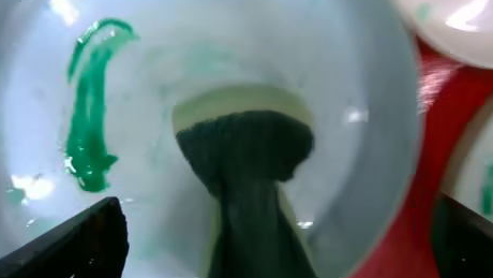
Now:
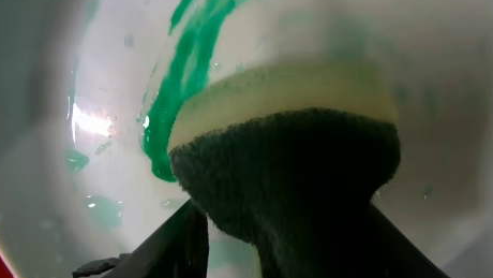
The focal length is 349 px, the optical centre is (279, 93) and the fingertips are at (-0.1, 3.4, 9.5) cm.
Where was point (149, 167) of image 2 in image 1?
[76, 185]
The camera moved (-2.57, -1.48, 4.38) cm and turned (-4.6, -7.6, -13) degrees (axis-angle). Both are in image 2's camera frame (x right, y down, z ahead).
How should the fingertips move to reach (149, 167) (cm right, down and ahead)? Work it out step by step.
In image 1: (76, 185)
Lens distortion: small
Corrected for the turn = (76, 185) rotated by (4.6, 7.6, 13) degrees = (125, 112)
Disparity in y = 112 − 167 = -55 px
Pixels from centre = 112 − 93 = 19 px
Depth = (focal length × move down − pixels from centre × move ahead) ÷ disparity = (349 × (-1.48) − 19 × 4.38) ÷ (-55) = (-516.52 − 83.22) ÷ (-55) = -599.74 ÷ (-55) = 10.9 cm
Right of the camera = (x − centre x) × depth ÷ focal length = (149 − 279) × 10.9 ÷ 349 = -4.1 cm
Down from the camera = (y − centre y) × depth ÷ focal length = (167 − 93) × 10.9 ÷ 349 = 2.3 cm
From the fingertips = (right, down, depth) − fingertips = (-4.1, 2.3, 10.9) − (-0.1, 3.4, 9.5) = (-4.0, -1.1, 1.4) cm
Between the fingers? no
